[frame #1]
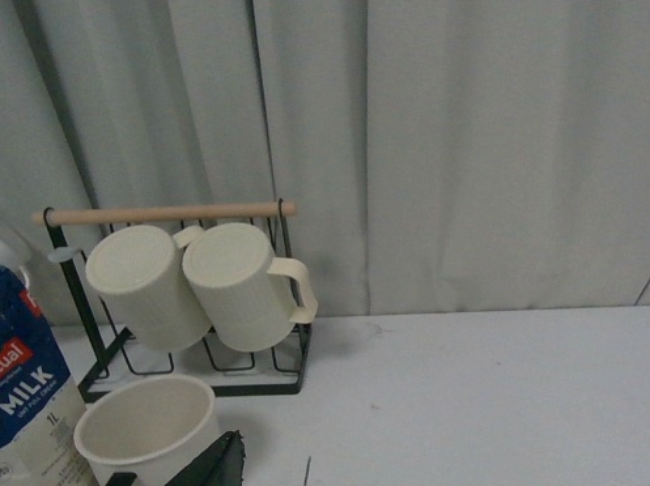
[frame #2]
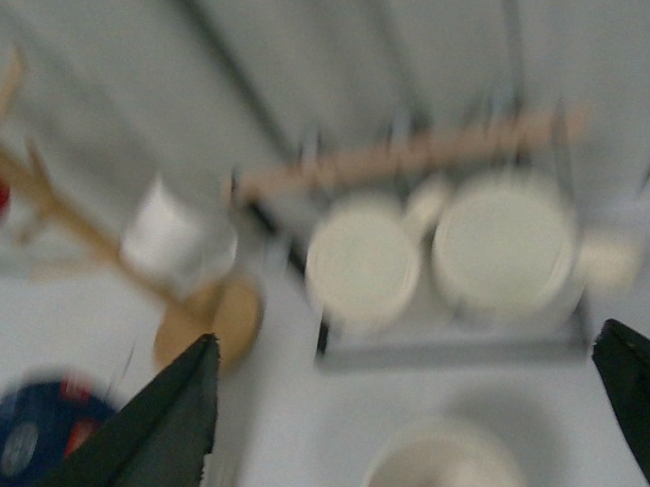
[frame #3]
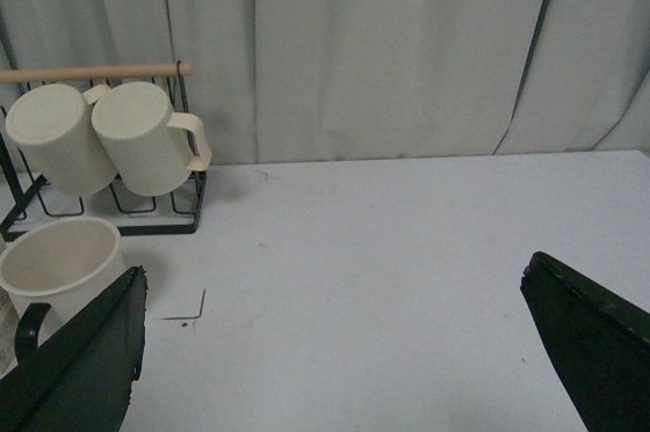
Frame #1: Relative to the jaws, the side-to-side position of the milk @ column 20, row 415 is 0.24 metres left.
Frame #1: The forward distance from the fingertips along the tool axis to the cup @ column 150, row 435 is 0.24 metres.
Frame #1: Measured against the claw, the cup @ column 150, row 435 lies left.
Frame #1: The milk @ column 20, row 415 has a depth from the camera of 0.32 metres.
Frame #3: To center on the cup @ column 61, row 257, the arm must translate left.
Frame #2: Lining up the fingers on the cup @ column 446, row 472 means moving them 0.05 metres right and 0.21 metres down.
